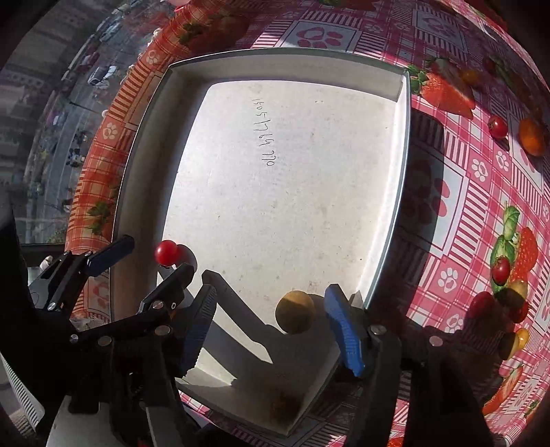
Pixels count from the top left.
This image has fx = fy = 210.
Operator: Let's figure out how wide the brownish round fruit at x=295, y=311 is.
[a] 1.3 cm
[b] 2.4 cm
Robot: [b] 2.4 cm
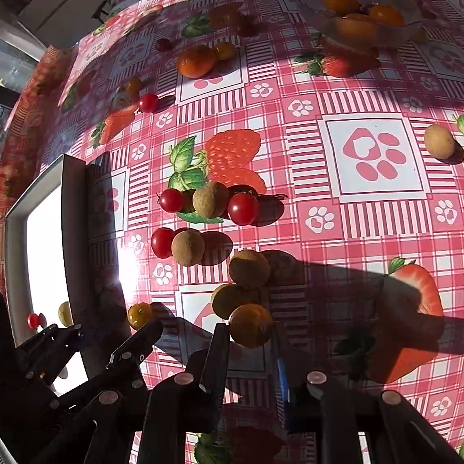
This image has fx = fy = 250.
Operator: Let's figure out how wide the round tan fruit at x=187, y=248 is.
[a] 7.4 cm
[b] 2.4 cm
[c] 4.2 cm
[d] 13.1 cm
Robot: [b] 2.4 cm
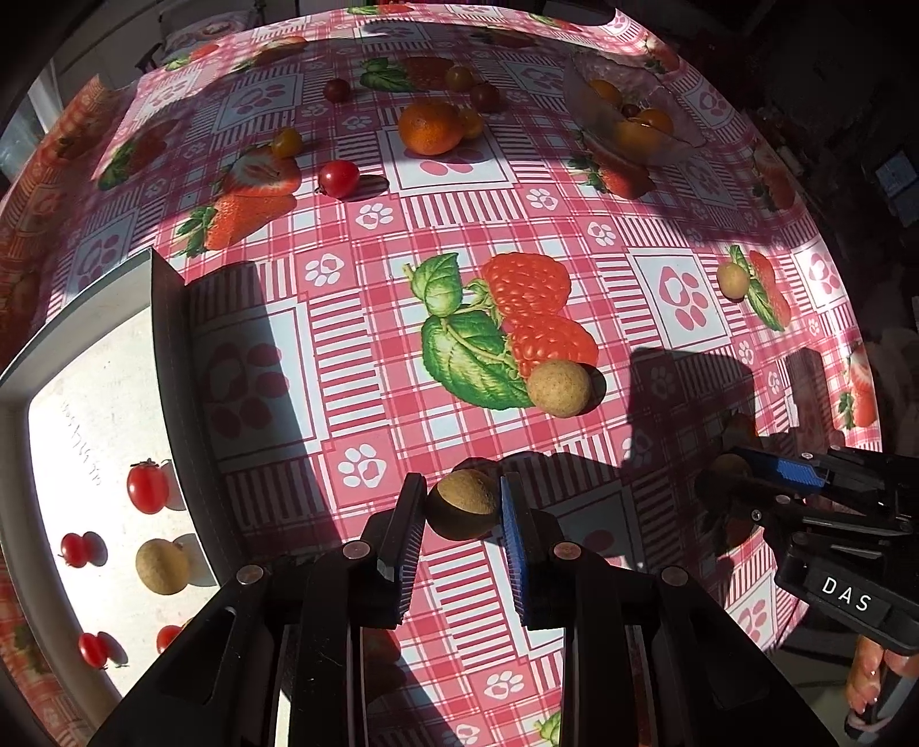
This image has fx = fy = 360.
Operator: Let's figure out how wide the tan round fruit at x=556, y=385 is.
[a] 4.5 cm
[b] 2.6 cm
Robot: [b] 2.6 cm
